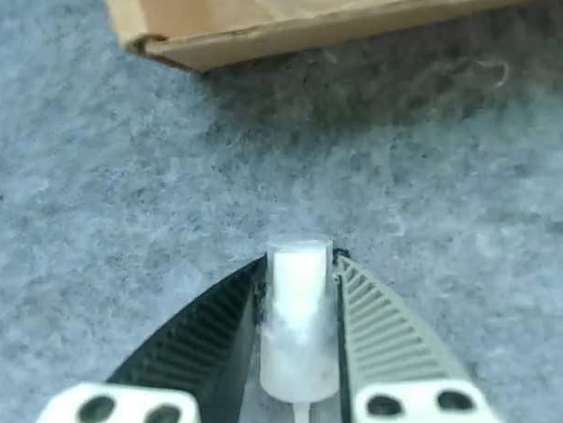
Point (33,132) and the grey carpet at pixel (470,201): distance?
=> approx. 12.2 cm
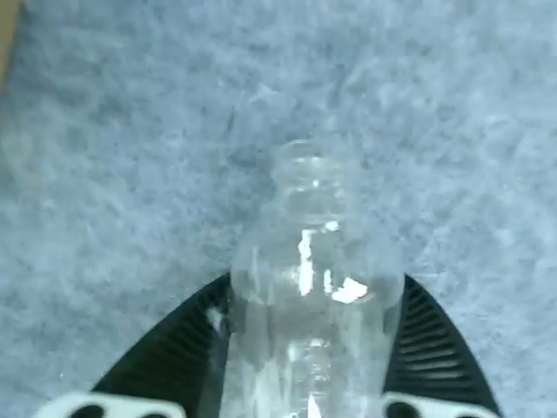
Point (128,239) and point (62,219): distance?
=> approx. 2.0 cm
